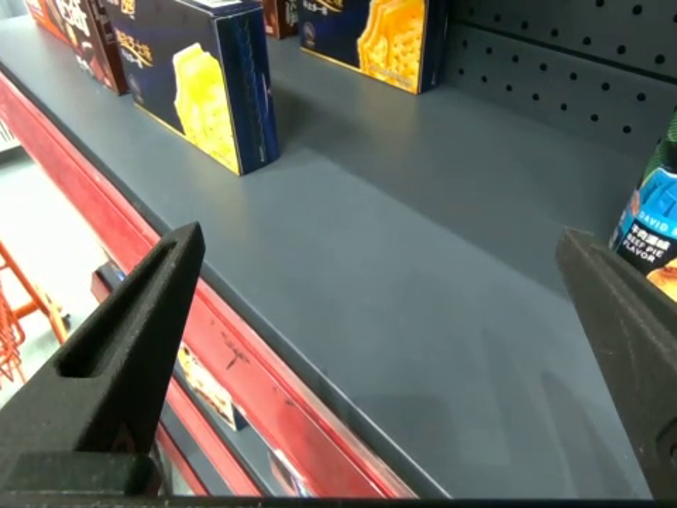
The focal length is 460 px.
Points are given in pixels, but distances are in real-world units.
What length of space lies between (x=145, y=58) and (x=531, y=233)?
0.307m

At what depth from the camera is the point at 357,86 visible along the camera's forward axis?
0.440 m

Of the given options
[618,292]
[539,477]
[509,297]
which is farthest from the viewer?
[509,297]

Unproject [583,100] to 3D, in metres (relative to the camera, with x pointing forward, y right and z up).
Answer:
(0.370, 0.200, 0.125)

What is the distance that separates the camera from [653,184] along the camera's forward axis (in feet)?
0.739

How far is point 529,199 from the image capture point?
31.7 centimetres

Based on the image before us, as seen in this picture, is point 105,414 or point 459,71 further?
point 459,71

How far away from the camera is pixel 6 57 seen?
1.607ft

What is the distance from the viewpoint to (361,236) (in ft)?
0.957

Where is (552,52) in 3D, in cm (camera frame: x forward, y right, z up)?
(36.6, 17.3, 16.2)

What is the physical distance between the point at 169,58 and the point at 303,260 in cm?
17.8

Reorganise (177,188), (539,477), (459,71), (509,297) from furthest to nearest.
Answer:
(459,71) → (177,188) → (509,297) → (539,477)

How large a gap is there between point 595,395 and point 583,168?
19.5 centimetres

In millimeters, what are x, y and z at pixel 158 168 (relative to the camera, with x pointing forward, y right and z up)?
(346, -133, 63)

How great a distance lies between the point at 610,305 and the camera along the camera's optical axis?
95 mm

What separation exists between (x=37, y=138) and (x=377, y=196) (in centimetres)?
30.8

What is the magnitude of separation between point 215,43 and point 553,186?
248mm

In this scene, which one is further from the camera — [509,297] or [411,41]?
[411,41]

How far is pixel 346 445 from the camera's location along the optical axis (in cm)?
20.2

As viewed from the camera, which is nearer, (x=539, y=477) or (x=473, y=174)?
(x=539, y=477)

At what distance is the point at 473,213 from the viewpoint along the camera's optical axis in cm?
30.7

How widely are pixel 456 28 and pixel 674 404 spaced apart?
40.6cm

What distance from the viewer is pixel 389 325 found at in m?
0.244
